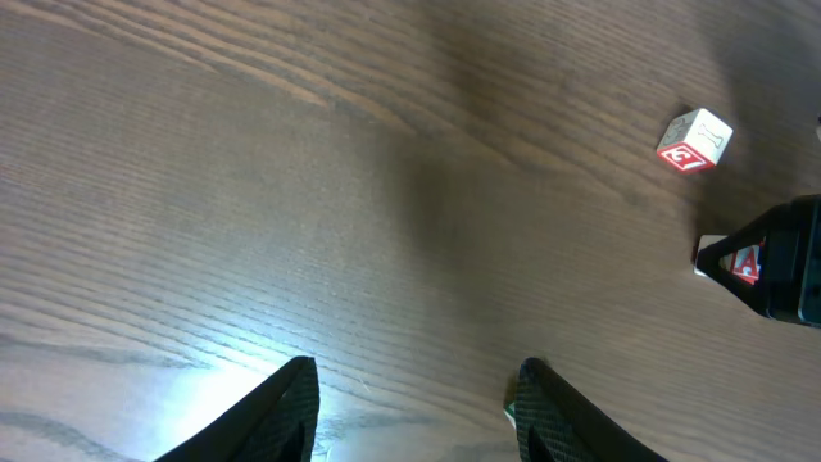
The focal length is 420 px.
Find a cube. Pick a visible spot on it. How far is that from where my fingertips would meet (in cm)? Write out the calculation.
Where the fingertips would meet: pixel (409, 379), depth: about 9.5 cm
Cube: pixel (697, 135), depth: about 28.5 cm
Forward = object depth - fingertip depth = 28.5 - 9.5 = 19.0 cm
Right of the fingertips: about 19.7 cm
Down from the fingertips: about -10.0 cm
Straight-line distance = sqrt(forward^2 + right^2 + down^2) = sqrt(19.0^2 + 19.7^2 + (-10.0)^2) = 29.1 cm
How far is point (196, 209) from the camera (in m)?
0.260
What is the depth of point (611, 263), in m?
0.301
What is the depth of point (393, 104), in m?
0.284
